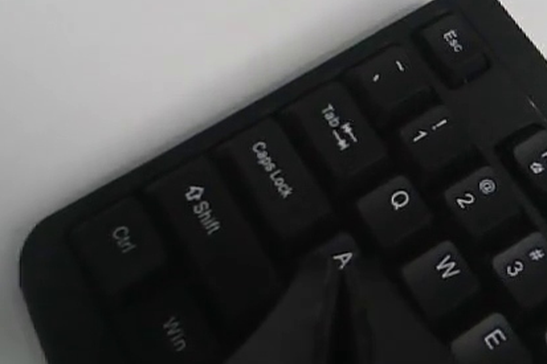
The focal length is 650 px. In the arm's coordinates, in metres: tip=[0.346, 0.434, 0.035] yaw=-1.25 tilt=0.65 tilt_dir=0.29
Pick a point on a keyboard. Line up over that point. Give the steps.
Keyboard: pixel (433, 151)
Going straight down, the gripper lands at: (329, 341)
Error right in the image ~ 0.024 m
Error up in the image ~ 0.045 m
Image right, in the arm's axes = (cos(yaw), sin(yaw)) = (cos(-1.25), sin(-1.25)) = (0.315, -0.949)
Image up, in the arm's axes = (-sin(yaw), cos(yaw)) = (0.949, 0.315)
Move = error right * image right + error up * image up = 0.024 * (0.315, -0.949) + 0.045 * (0.949, 0.315) = (0.050, -0.009) m
Target = tip + move = (0.346, 0.434) + (0.050, -0.009) = (0.396, 0.425) m
Distance to move = sqrt(0.050**2 + (-0.009)**2) = 0.051 m
Lined up before the move (within 0.02 m)? 0.051 >= 0.02, so no
